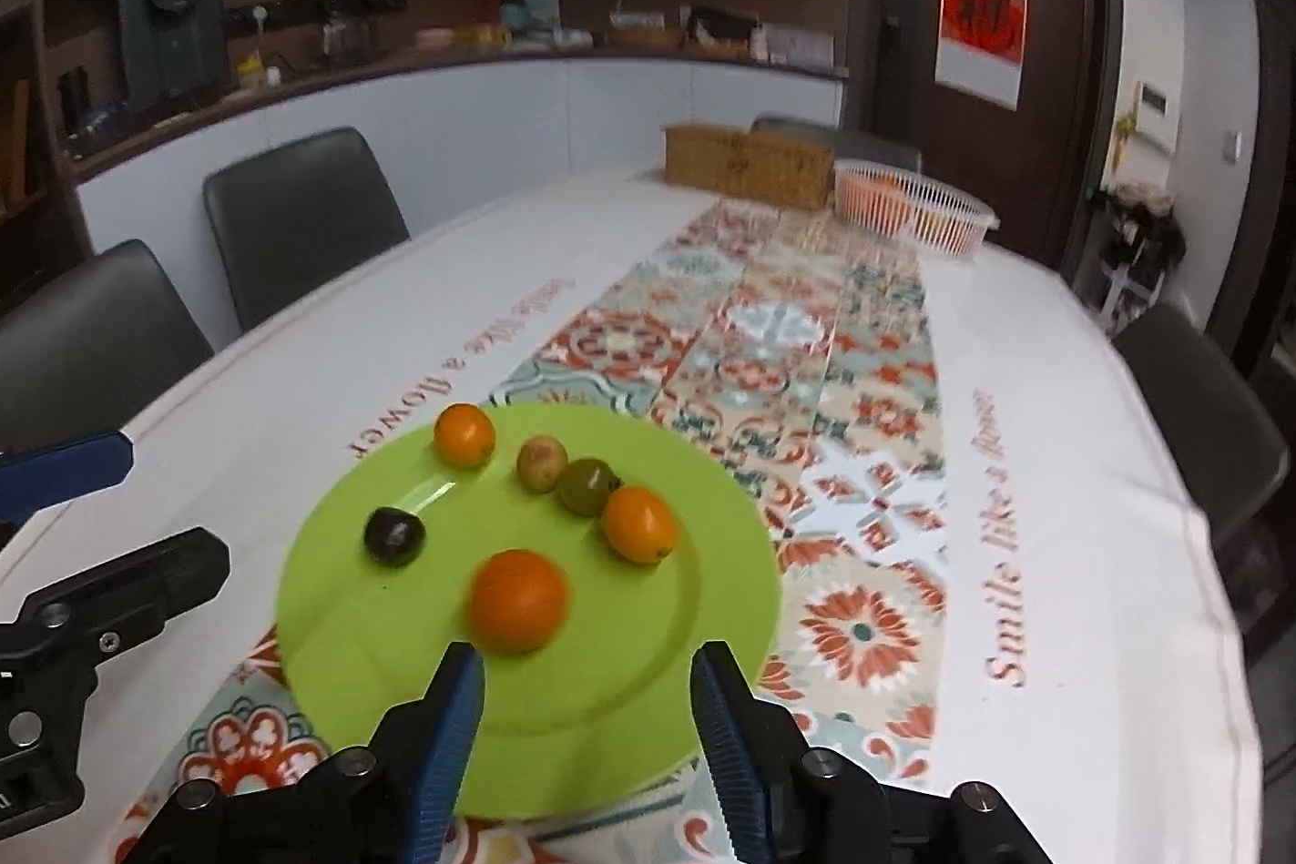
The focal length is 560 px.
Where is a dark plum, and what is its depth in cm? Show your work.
Position in the image: (395, 535)
Edges: (383, 566), (402, 510)
Span in pixels = √((402 - 383)² + (566 - 510)²) = 59 px
Real span ≈ 2.7 cm
Depth = focal length × real span / span in pixels = 560 × 2.7 / 59 = 25.6 cm
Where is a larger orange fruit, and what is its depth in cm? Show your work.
Position in the image: (518, 602)
Edges: (504, 654), (533, 551)
Span in pixels = √((533 - 504)² + (654 - 551)²) = 107 px
Real span ≈ 4.1 cm
Depth = focal length × real span / span in pixels = 560 × 4.1 / 107 = 21.5 cm
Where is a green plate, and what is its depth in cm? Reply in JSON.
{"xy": [580, 725], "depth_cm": 19.4}
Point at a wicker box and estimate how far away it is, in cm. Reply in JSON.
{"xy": [749, 156], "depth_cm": 69.0}
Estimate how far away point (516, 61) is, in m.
1.238
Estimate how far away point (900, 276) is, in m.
0.538
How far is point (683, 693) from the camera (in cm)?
19.6
